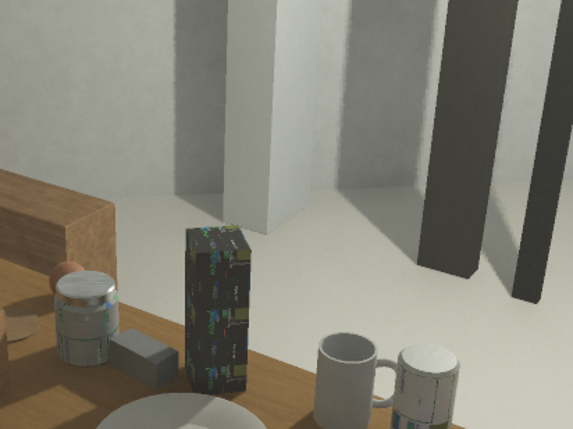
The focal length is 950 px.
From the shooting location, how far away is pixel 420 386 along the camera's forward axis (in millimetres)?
1018

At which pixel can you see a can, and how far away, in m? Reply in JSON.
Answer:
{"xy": [423, 403], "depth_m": 1.025}

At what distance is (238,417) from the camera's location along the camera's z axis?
43.25 inches

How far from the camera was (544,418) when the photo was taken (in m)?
2.496

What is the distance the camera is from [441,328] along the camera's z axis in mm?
2886

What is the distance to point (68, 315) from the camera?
116.3cm

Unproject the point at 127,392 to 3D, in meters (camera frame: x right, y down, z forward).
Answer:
(-0.195, 0.219, 1.154)

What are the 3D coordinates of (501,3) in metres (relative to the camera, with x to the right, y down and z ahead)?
(0.620, -0.612, 2.828)

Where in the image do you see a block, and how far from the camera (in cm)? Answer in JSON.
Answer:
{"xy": [143, 358], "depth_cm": 115.8}

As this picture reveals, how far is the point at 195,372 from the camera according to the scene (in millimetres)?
1140

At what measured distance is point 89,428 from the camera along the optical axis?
1.084m

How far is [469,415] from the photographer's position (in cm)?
248.6
